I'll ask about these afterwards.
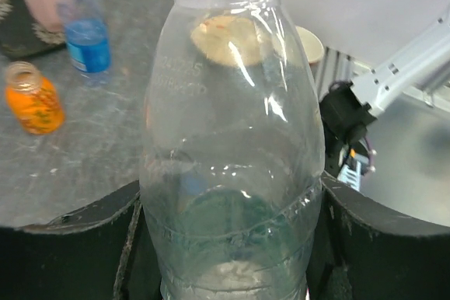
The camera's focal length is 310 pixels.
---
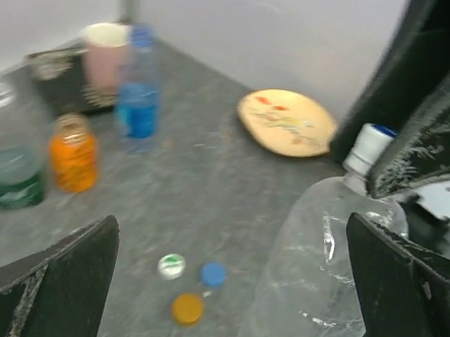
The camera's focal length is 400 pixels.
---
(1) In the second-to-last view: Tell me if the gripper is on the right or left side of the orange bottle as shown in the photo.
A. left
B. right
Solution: B
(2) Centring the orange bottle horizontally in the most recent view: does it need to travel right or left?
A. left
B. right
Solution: B
